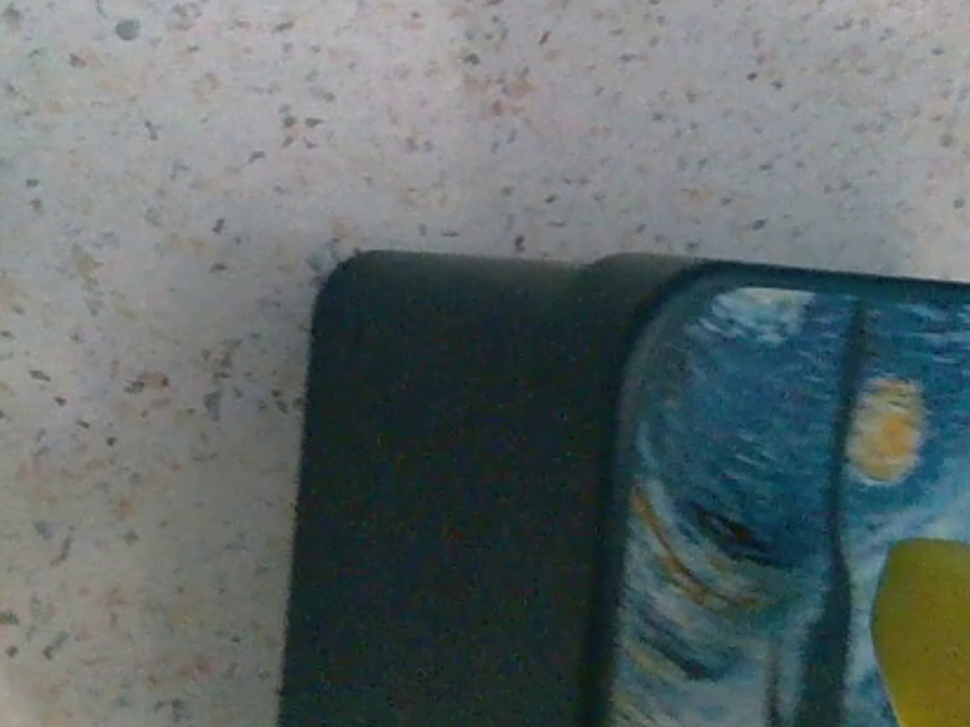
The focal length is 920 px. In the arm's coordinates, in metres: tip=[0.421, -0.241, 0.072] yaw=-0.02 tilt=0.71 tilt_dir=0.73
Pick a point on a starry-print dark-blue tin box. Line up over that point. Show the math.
Starry-print dark-blue tin box: at (612, 494)
Going straight down, the gripper lands at: (230, 462)
Error right in the image ≈ 0.010 m
Error up in the image ≈ 0.012 m (as if seen from straight overhead; perspective puts the point's pixel below the landing spot)
Image right, in the arm's axes = (cos(yaw), sin(yaw)) = (cos(-0.02), sin(-0.02)) = (1.000, -0.020)
Image up, in the arm's axes = (-sin(yaw), cos(yaw)) = (0.020, 1.000)
Move = error right * image right + error up * image up = 0.010 * (1.000, -0.020) + 0.012 * (0.020, 1.000) = (0.010, 0.012) m
Goal = tip + move = (0.421, -0.241) + (0.010, 0.012) = (0.431, -0.229) m
Distance to move = sqrt(0.010^2 + 0.012^2) = 0.016 m
Lined up before moving (within 0.02 m)? 0.016 < 0.02, so yes
